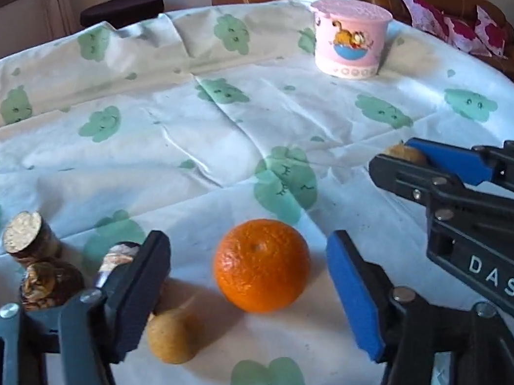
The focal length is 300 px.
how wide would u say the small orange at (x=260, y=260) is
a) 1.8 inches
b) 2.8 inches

a

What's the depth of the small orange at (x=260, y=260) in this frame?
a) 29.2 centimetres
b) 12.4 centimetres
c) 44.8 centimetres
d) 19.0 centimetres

b

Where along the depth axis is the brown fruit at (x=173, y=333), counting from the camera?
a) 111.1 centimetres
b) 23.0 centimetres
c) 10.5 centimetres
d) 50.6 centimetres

c

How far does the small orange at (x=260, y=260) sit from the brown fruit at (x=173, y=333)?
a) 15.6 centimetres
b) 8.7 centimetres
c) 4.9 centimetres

c

